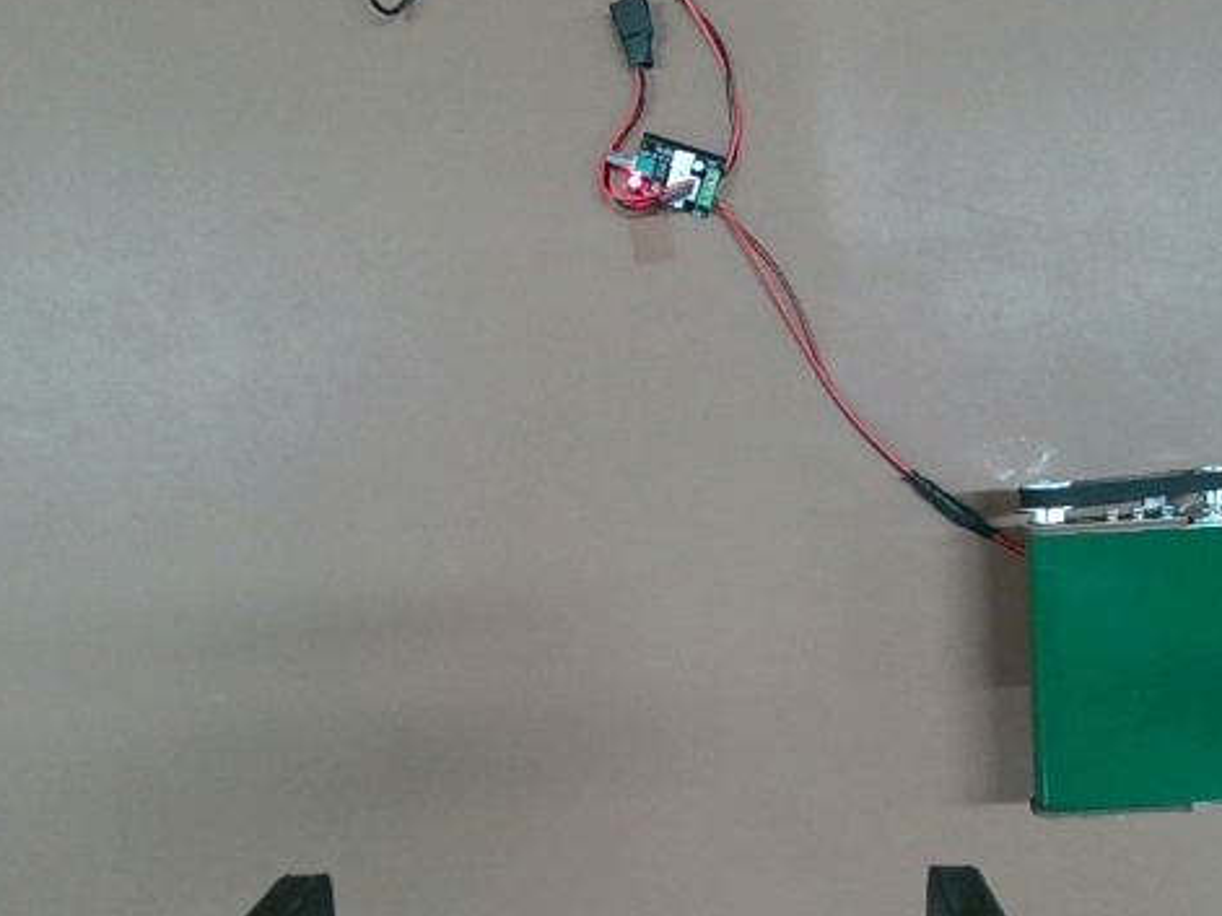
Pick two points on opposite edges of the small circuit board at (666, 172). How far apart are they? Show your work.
Real span ≈ 4.9 cm
Endpoints: (633, 161), (717, 189)
Span in the image = √((717 − 633)² + (189 − 161)²) = 89 px
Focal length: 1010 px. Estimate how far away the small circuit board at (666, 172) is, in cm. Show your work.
Distance = focal length × real span / span in the image = 1010 × 4.9 / 89 = 55.6 cm
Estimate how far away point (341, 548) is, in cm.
60.2
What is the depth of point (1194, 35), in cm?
55.3
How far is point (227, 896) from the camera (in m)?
0.629
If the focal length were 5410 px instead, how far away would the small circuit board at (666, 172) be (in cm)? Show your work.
Distance = focal length × real span / span in the image = 5410 × 4.9 / 89 = 297.9 cm
